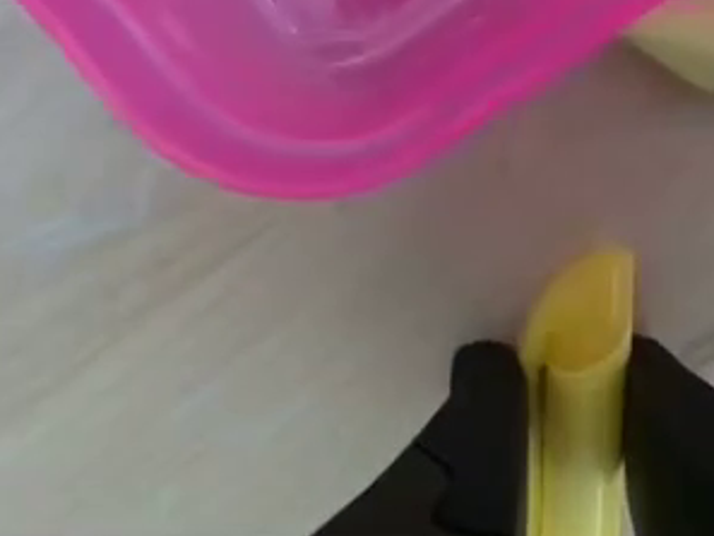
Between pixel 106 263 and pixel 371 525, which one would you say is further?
pixel 106 263

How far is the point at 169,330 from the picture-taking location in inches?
3.64

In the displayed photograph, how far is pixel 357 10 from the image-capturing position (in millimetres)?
84

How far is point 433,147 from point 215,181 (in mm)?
23

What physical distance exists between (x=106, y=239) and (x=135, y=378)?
0.019m

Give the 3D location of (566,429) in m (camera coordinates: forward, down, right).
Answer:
(0.086, 0.018, 0.023)

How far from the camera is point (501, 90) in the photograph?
0.079m

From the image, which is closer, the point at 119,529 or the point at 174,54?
the point at 174,54

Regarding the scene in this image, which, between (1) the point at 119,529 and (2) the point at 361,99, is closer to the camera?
(2) the point at 361,99

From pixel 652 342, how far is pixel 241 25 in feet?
0.193

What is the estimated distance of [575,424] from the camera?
0.085 meters

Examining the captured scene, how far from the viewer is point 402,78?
0.083 meters

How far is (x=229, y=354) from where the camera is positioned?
92 millimetres

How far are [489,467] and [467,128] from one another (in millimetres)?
34

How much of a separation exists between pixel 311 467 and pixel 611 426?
36 millimetres

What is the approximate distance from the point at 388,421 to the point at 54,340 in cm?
3.9

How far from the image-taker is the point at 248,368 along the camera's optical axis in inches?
3.64

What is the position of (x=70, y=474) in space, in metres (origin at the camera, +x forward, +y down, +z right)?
(0.102, 0.025, -0.034)

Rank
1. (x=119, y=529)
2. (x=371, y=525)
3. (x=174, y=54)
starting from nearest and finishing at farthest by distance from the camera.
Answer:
(x=371, y=525)
(x=174, y=54)
(x=119, y=529)

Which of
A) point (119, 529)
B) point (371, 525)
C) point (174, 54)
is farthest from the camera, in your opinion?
point (119, 529)

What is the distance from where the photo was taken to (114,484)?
10.2cm

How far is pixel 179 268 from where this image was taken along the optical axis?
0.088 meters

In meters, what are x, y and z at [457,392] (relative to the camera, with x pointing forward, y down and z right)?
(0.086, 0.014, 0.011)
